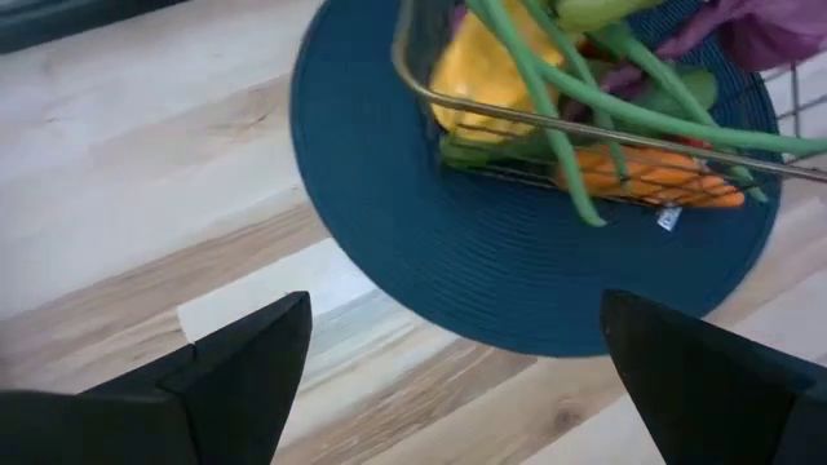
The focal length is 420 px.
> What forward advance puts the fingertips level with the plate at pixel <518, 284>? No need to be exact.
152 millimeters
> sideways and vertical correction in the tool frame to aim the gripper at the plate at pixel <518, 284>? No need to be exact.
right 56 millimeters and down 69 millimeters
